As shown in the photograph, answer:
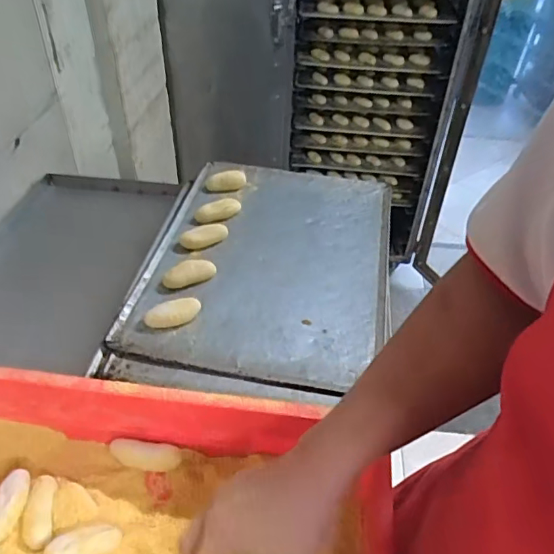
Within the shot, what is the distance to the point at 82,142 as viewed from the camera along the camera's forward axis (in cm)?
115.2

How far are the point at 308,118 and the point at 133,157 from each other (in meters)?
0.700

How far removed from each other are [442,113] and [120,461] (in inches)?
60.55

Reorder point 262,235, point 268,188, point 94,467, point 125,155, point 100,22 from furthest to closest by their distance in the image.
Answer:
point 125,155, point 100,22, point 268,188, point 262,235, point 94,467

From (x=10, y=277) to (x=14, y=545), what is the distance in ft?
1.552

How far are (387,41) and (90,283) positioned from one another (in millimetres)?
1327

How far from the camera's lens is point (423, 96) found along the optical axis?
1.696 meters

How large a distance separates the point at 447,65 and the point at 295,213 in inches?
45.17

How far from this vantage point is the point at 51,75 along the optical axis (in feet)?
3.295

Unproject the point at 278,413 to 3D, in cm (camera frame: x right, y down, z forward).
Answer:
(0.2, 13.5, 49.5)

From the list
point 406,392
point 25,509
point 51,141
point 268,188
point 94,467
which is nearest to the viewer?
point 406,392

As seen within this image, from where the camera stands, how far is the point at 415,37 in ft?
5.416

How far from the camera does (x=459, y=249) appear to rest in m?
2.428

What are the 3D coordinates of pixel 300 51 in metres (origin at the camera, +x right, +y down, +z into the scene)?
(0.077, -0.750, 1.693)

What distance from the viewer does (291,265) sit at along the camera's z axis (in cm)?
73.7

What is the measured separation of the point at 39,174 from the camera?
0.996 m

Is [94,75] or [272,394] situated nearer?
[272,394]

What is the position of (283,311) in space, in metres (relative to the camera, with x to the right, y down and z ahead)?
(0.009, 0.046, 0.669)

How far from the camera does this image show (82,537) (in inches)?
17.35

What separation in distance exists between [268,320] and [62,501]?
1.014 feet

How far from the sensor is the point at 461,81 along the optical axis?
1.608 m

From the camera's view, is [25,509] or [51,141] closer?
[25,509]

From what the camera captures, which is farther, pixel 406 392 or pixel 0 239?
pixel 0 239
